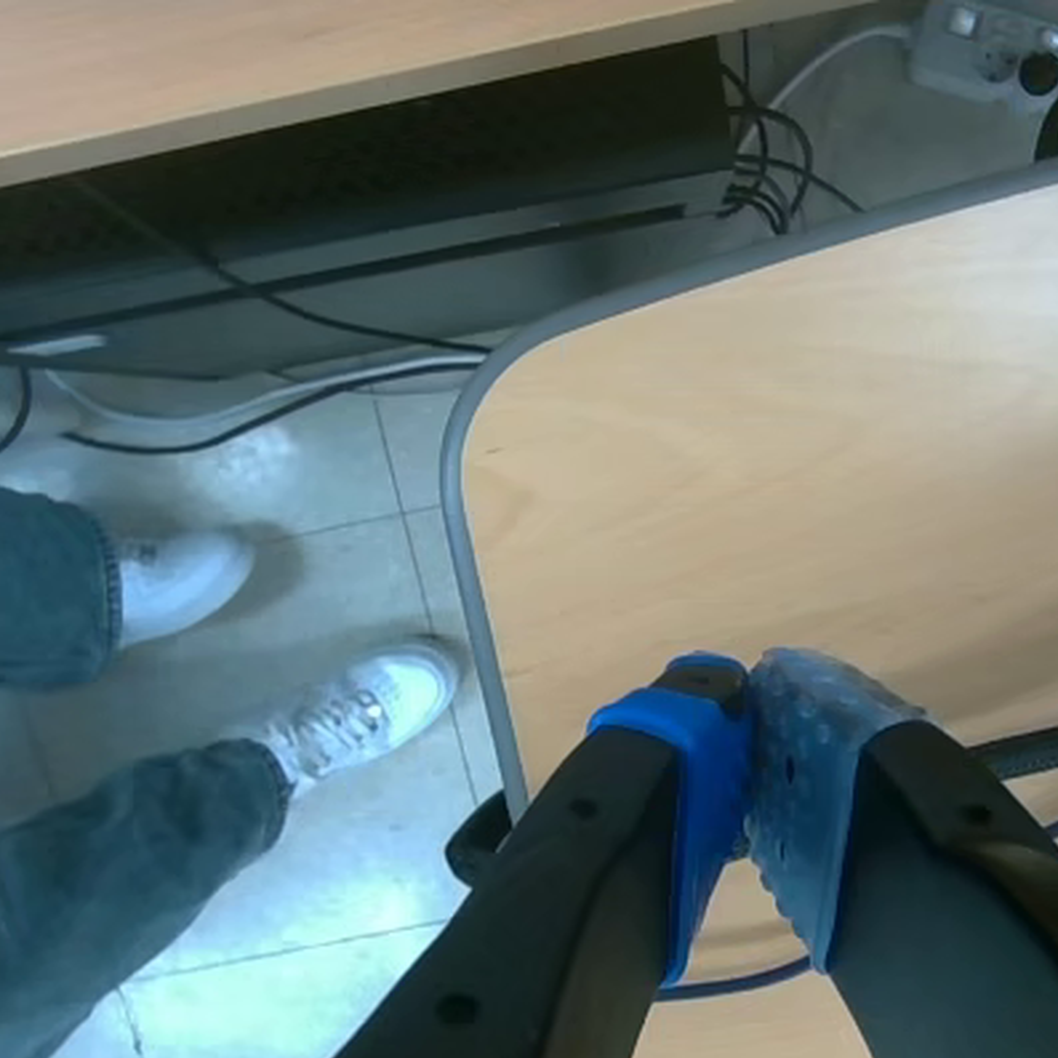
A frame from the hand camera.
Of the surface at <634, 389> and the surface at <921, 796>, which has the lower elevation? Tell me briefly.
Of the surface at <634, 389> and the surface at <921, 796>, the surface at <634, 389> is lower.

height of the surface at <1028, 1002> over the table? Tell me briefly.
The surface at <1028, 1002> is 11in above the table.

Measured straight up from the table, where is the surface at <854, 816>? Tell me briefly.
Relative to the table, the height of the surface at <854, 816> is 10in.

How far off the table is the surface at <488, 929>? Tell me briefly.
Measured up from the table, the surface at <488, 929> is at 11in.

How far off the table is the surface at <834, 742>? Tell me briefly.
The surface at <834, 742> is 10in above the table.

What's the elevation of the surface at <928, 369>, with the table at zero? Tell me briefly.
Measured up from the table, the surface at <928, 369> is at 0in.

